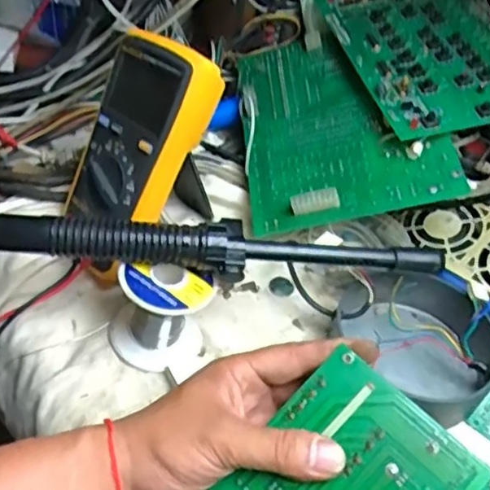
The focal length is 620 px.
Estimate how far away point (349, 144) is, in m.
0.53
